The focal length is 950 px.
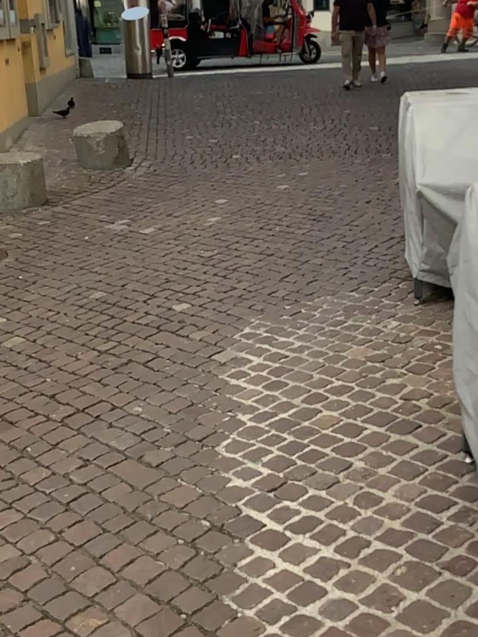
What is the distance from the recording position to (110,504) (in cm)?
305

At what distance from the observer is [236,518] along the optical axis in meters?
2.87

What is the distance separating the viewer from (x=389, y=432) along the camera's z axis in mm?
3286

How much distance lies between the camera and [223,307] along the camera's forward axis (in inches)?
188

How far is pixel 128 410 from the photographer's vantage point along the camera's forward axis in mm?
3744

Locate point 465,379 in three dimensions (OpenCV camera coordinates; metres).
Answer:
(0.65, 0.18, 2.71)

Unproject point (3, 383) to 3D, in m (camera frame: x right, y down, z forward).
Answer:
(-1.04, 0.29, 4.21)

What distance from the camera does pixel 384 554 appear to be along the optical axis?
2581 mm

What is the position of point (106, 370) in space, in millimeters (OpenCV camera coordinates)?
(-582, 229, 4190)

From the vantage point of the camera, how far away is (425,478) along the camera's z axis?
9.70ft

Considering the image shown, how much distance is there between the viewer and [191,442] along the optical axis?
134 inches

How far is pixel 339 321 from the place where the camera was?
14.4ft
